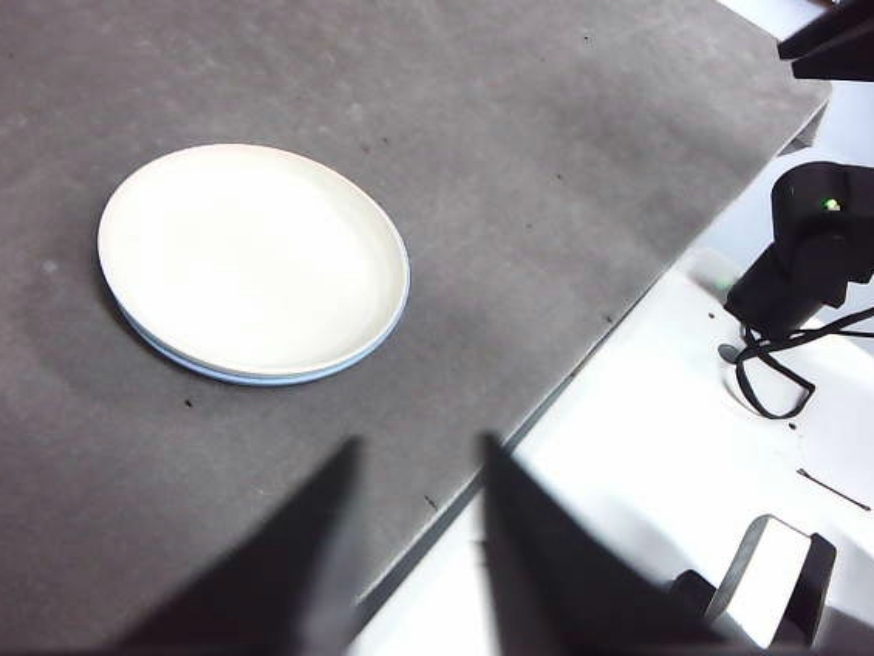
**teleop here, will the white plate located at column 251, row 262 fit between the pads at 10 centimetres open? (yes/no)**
no

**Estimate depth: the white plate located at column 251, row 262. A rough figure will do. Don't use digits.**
fifty centimetres

